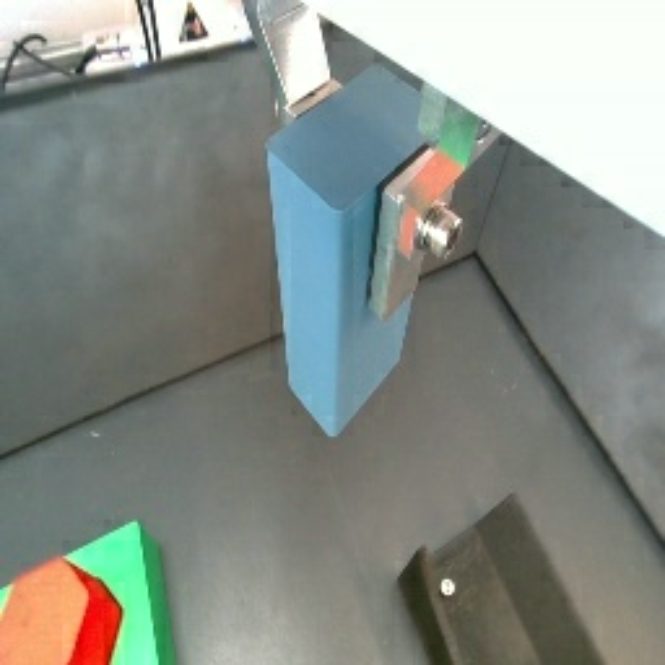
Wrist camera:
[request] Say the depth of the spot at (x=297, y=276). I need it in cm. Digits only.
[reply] 14.3
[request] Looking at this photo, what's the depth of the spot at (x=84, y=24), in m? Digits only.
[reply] 0.696
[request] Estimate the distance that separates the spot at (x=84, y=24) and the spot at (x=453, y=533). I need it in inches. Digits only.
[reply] 32.4
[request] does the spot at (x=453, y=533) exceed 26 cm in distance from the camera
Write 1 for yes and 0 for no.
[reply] 1
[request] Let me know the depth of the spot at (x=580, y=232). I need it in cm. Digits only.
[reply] 41.9
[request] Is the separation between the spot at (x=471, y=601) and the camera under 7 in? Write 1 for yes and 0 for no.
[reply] 0
